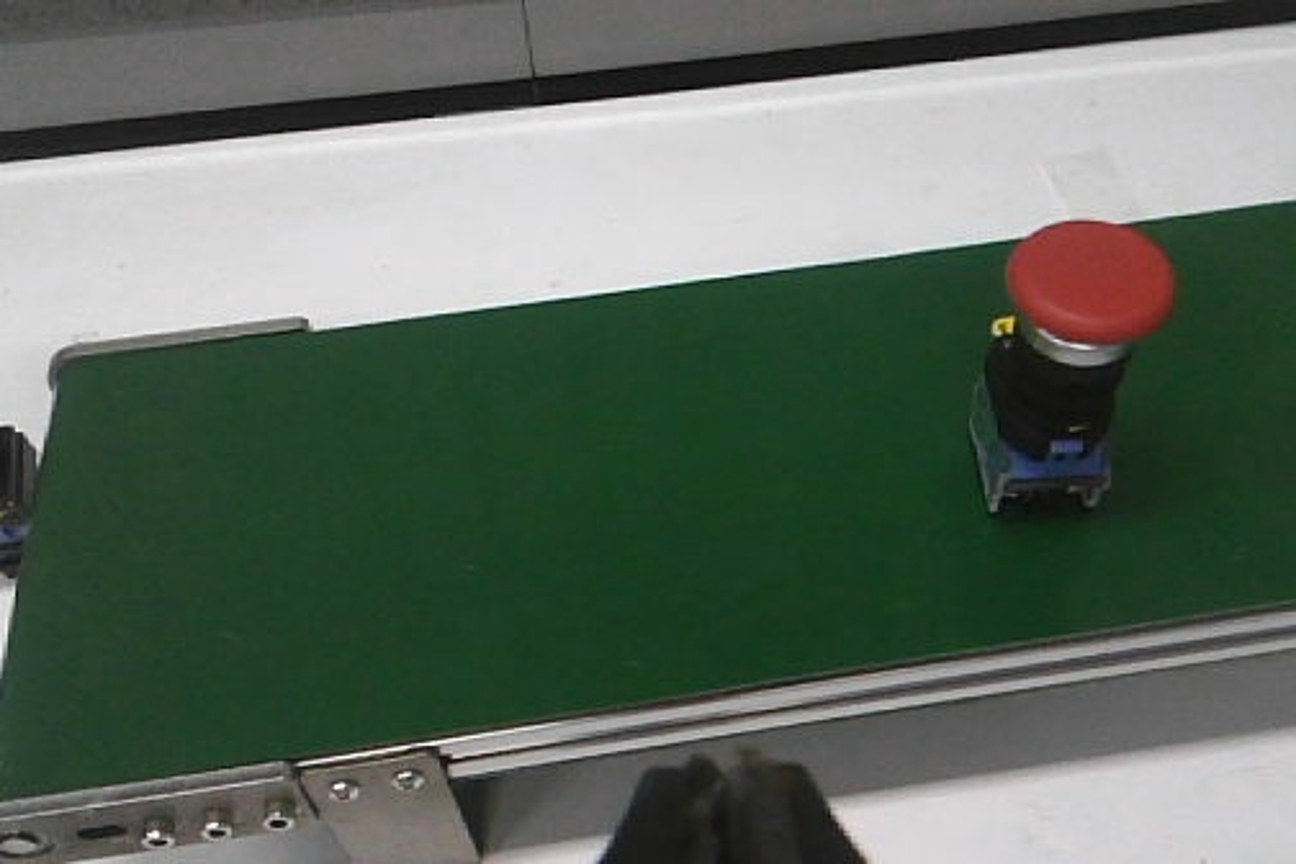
- Ignore everything else; how wide is the red button near column 1089, row 281 in mm? Write numbers in words.
- Thirty-six millimetres
